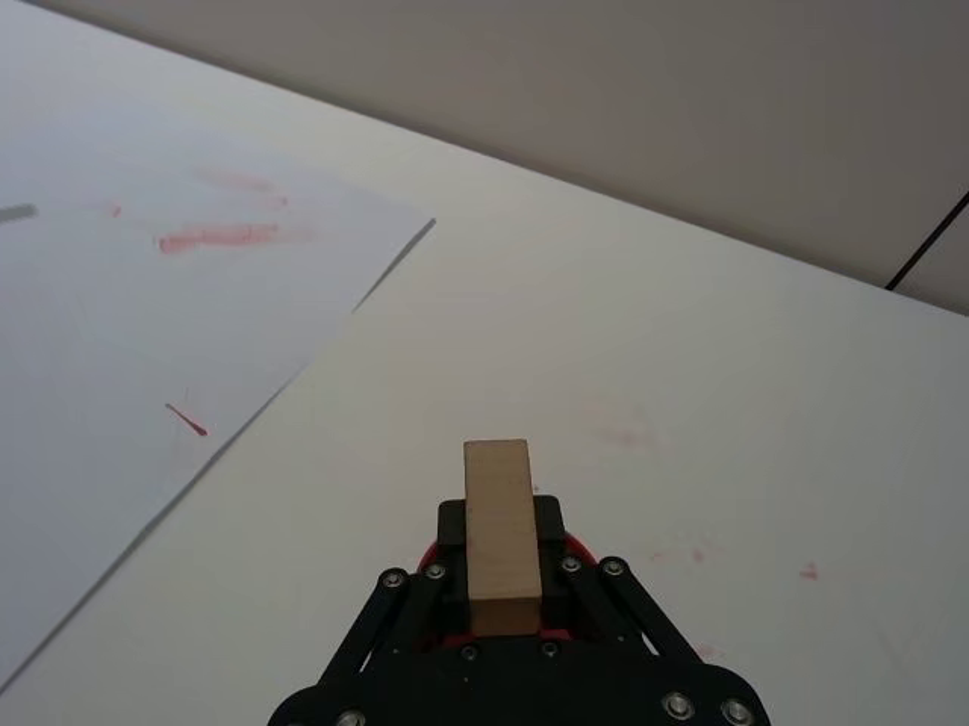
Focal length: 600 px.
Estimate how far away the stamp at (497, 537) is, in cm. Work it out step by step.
Real size ≈ 1.8 cm
Endpoints: (465, 539), (536, 535)
Apparent size = √((536 − 465)² + (539 − 535)²) = 71 px
Distance from the camera = focal length × real size / apparent size = 600 × 1.8 / 71 = 15.2 cm
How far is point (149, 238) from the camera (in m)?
0.283
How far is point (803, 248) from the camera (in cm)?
39.6
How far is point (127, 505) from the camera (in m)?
0.210
